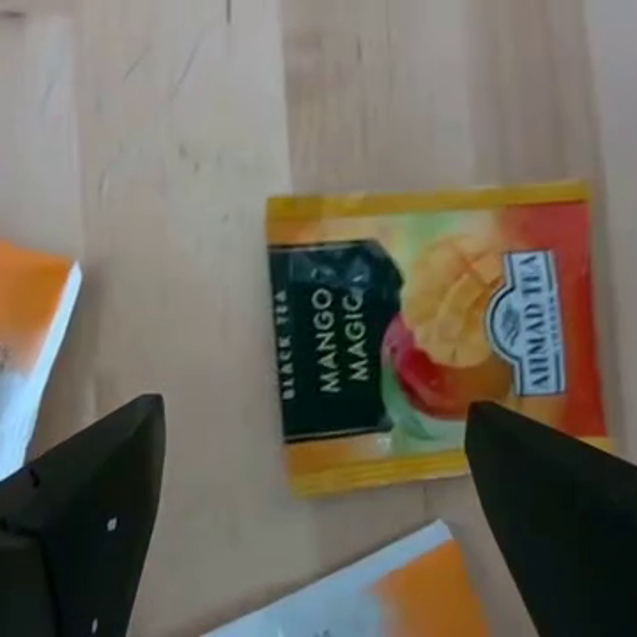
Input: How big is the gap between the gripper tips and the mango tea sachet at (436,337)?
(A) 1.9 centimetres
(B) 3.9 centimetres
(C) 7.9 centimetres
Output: B
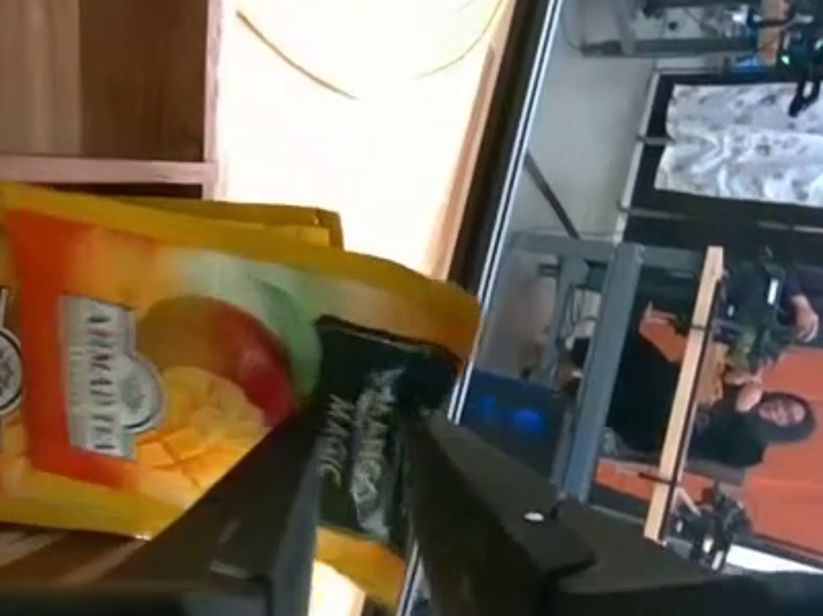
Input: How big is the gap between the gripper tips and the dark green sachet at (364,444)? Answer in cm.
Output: 0.8 centimetres.
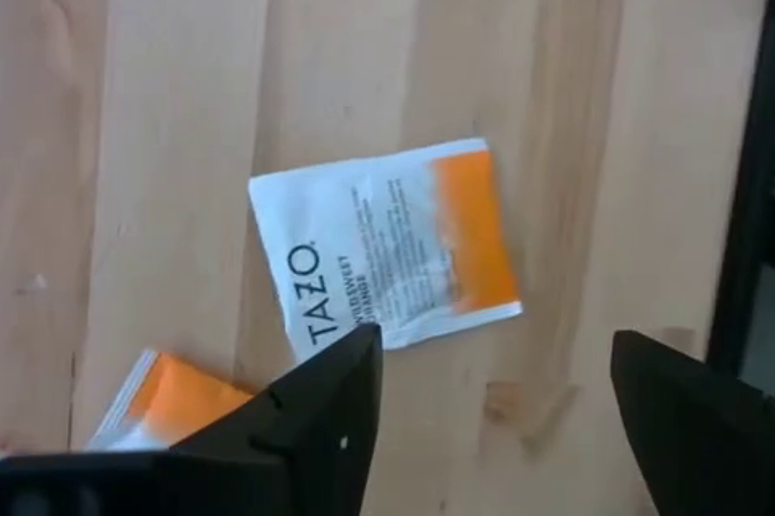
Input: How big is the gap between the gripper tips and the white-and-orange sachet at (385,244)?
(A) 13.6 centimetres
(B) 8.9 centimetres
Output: B
